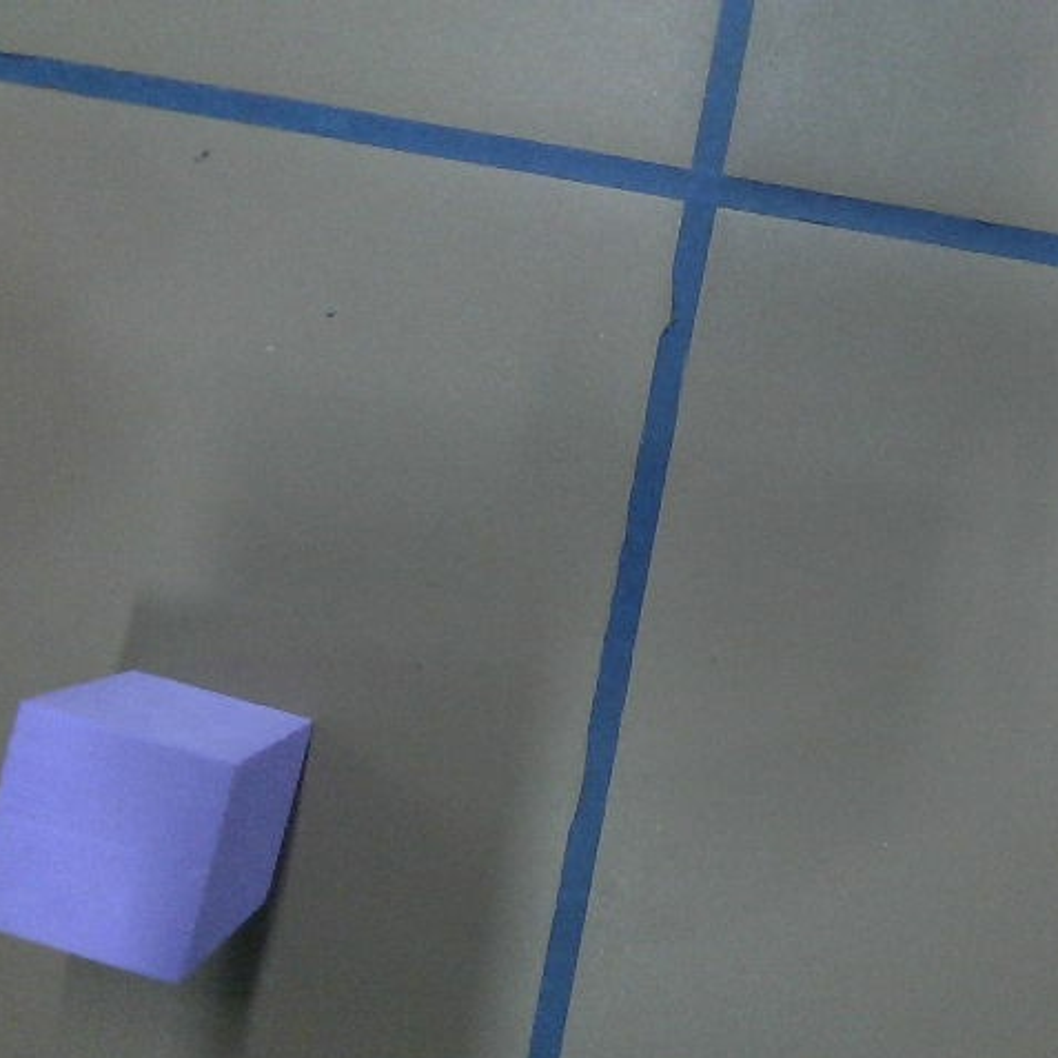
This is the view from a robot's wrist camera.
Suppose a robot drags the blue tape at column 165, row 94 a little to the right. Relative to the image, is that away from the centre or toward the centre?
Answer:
Toward the centre.
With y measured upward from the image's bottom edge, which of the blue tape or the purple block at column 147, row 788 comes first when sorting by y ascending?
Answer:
The purple block.
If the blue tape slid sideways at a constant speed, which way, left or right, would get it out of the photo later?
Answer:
Right.
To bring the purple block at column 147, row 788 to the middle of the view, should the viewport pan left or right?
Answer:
Left.
